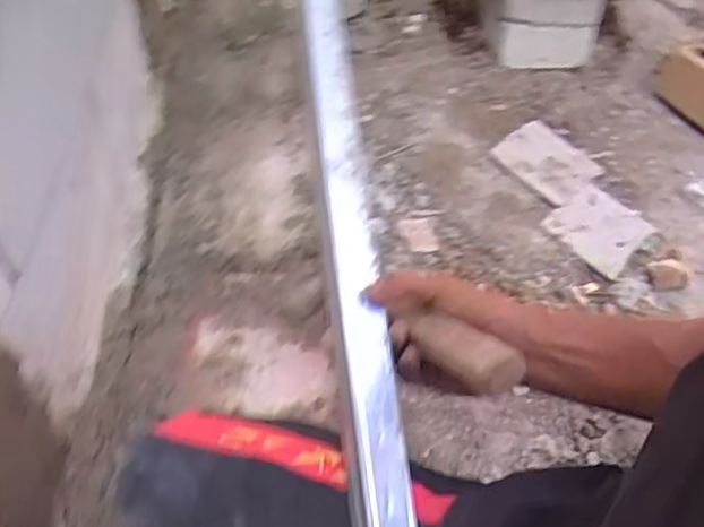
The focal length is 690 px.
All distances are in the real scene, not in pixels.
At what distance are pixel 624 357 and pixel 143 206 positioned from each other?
2.618 feet

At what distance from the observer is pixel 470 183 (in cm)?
122.1

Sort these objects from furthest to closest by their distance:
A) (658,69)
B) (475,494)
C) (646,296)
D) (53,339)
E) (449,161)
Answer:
(658,69) > (449,161) > (646,296) > (53,339) > (475,494)

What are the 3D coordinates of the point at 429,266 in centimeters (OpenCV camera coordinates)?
(12.3, 0.4, 109.4)

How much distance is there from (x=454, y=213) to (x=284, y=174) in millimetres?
293

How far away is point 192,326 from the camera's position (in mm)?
933

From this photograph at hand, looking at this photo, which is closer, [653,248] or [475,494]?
[475,494]

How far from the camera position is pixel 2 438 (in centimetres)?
59.3

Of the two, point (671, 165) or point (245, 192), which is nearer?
point (245, 192)

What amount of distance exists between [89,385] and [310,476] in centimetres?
45.1

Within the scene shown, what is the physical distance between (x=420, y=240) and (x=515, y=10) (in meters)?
0.56

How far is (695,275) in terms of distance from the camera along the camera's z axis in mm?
1136

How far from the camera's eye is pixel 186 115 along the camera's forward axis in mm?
1308

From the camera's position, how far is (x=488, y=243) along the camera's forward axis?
3.743 ft

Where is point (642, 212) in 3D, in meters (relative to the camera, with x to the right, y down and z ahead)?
(0.521, -0.092, 1.238)

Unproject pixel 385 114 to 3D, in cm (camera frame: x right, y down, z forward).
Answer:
(6.2, -27.7, 128.2)

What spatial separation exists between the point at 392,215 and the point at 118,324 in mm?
472

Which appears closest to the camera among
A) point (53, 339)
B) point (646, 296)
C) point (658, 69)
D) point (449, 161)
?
point (53, 339)

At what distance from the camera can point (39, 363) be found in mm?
710

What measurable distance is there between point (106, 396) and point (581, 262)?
769 mm

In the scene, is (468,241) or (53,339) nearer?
(53,339)

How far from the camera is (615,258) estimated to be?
1.16m

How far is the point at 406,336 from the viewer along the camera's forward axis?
1.604ft
